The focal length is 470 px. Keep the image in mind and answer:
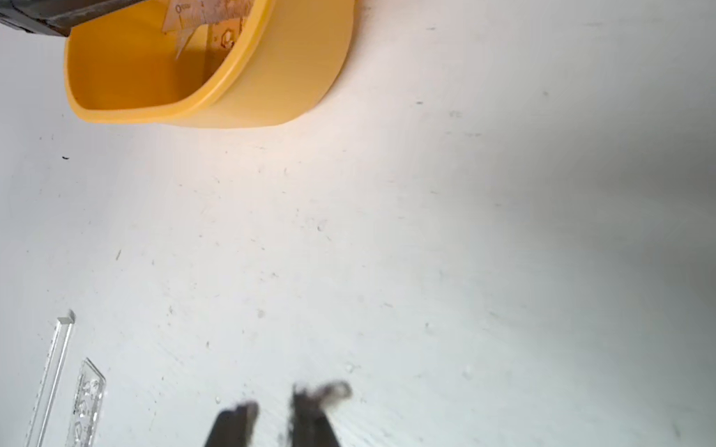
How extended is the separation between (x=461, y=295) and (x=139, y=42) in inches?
8.52

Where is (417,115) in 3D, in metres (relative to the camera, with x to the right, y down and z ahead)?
(0.021, -0.039, 0.182)

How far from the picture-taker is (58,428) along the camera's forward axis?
0.303m

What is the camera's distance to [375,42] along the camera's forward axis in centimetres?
19.3

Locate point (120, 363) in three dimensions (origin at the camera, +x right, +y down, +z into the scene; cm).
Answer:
(-14.4, 7.9, 27.1)

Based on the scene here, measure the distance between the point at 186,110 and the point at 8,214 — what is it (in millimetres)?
368

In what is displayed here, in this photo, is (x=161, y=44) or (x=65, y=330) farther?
(x=65, y=330)

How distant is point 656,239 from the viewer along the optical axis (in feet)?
0.478

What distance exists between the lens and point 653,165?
5.76 inches

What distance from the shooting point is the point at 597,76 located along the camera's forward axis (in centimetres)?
15.4

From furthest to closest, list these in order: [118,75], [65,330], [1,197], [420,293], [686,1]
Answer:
[1,197] → [65,330] → [118,75] → [420,293] → [686,1]

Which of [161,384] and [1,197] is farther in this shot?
[1,197]

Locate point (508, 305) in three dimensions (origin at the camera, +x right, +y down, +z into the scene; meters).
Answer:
(0.044, 0.022, 0.163)

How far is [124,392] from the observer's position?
0.873 ft

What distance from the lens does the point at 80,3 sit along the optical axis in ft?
0.458

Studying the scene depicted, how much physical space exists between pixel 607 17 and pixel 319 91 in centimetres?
9.8

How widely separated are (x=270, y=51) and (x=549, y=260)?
0.107 m

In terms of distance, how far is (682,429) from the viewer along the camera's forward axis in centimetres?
14.1

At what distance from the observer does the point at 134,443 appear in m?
0.256

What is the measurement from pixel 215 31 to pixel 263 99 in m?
0.099

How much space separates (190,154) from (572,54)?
18.7cm

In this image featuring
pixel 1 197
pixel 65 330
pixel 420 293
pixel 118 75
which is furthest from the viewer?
pixel 1 197

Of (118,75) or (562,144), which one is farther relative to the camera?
(118,75)
